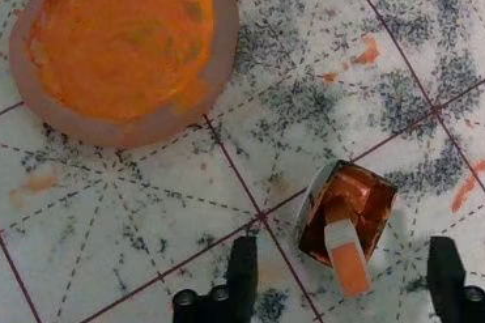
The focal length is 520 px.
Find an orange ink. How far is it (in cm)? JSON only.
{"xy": [118, 47], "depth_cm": 23.2}
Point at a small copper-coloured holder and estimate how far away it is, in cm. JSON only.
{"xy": [341, 183], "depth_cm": 19.4}
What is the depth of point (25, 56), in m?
0.223
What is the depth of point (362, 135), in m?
0.247
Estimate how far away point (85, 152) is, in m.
0.231
